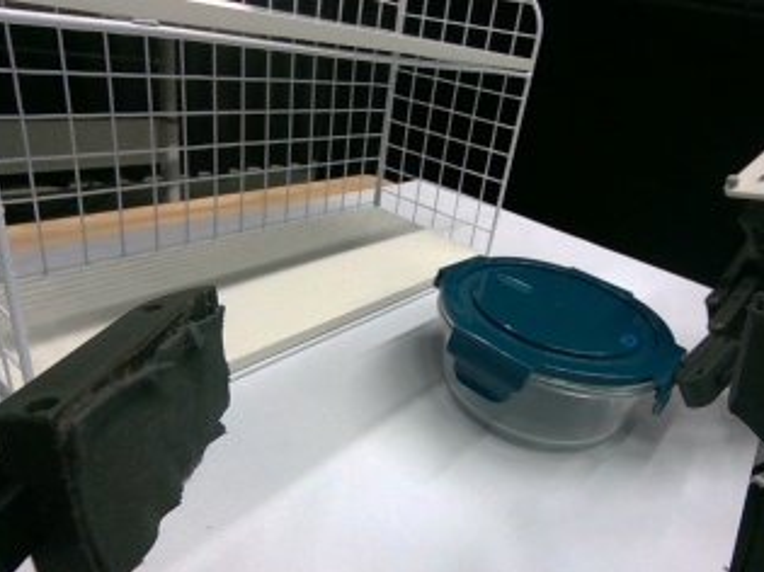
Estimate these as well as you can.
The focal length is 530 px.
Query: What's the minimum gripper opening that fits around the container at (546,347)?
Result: approx. 132 mm
